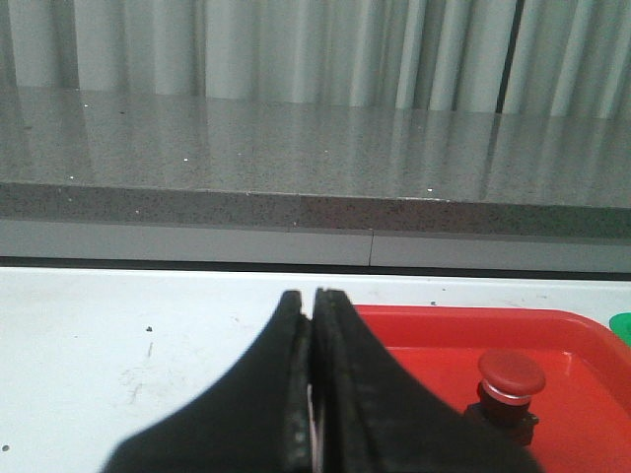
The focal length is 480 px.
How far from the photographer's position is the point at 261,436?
6.1 cm

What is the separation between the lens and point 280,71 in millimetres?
1105

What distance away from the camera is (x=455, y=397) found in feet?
1.219

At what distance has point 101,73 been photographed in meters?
1.076

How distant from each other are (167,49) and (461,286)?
83.3cm

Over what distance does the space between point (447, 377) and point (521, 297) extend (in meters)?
0.184

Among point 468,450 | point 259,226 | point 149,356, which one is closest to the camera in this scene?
point 468,450

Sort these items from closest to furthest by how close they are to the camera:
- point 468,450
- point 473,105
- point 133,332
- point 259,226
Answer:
1. point 468,450
2. point 133,332
3. point 259,226
4. point 473,105

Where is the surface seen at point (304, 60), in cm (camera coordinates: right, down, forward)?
(-2.7, -34.2, 107.7)

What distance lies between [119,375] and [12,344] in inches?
4.17

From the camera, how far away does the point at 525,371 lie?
0.287 meters

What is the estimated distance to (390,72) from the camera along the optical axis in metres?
1.121

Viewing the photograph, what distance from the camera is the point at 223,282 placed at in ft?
1.712

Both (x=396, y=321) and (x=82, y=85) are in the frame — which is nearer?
(x=396, y=321)

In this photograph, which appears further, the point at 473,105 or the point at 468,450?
the point at 473,105

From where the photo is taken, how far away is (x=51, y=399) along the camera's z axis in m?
0.349

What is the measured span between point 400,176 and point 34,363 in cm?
42.3

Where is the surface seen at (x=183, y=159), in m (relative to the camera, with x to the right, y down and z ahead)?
(-0.169, -0.071, 0.617)

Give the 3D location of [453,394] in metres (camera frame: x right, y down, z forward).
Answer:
(0.105, 0.139, 0.375)

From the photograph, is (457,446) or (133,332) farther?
(133,332)

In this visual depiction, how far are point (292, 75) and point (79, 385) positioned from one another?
860 mm

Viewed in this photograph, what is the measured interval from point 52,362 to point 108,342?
0.143 ft

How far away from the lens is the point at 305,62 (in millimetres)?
1081
